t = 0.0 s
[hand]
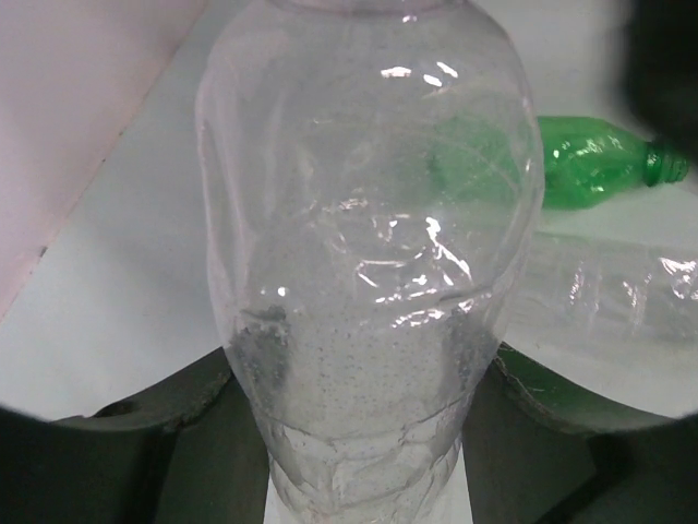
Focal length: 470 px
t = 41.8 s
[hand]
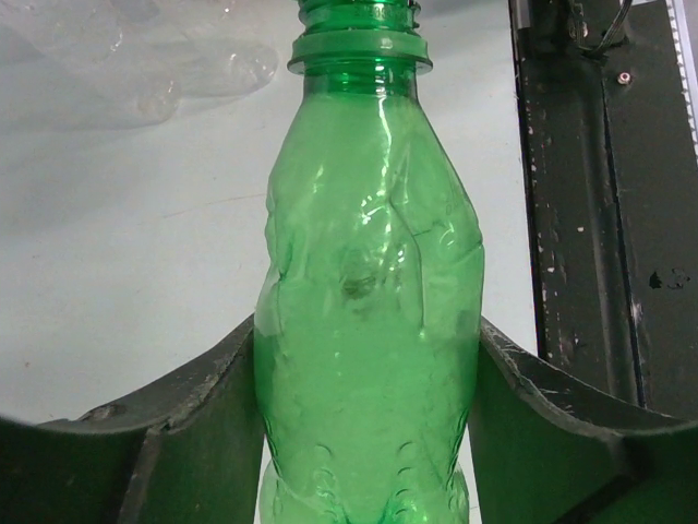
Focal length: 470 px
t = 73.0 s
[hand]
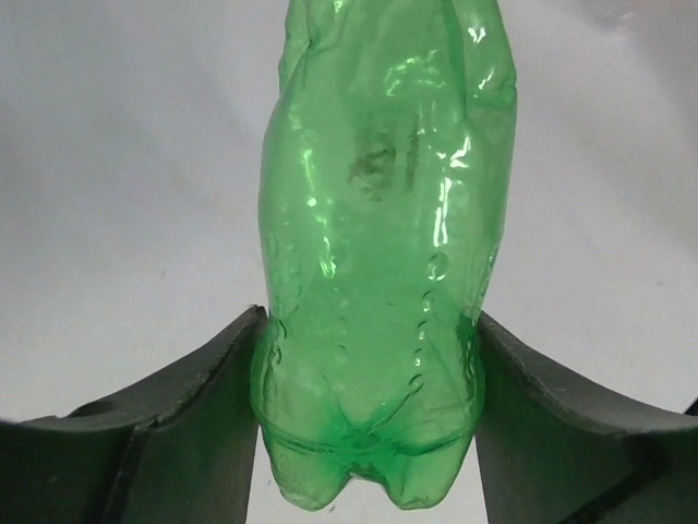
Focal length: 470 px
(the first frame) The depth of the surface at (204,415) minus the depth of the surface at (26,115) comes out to -46.4 centimeters.
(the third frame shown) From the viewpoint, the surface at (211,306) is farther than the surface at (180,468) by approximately 16.2 centimeters.
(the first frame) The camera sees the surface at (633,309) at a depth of 25.7 centimeters.
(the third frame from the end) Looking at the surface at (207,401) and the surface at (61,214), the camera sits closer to the surface at (207,401).
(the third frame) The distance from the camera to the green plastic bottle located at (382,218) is 8.7 centimeters.
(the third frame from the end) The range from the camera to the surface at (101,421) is 6.9 centimeters.
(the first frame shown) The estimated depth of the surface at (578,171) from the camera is 28.4 centimeters.
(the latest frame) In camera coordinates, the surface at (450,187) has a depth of 8.8 centimeters.
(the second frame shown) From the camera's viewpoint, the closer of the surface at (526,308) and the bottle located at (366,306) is the bottle located at (366,306).
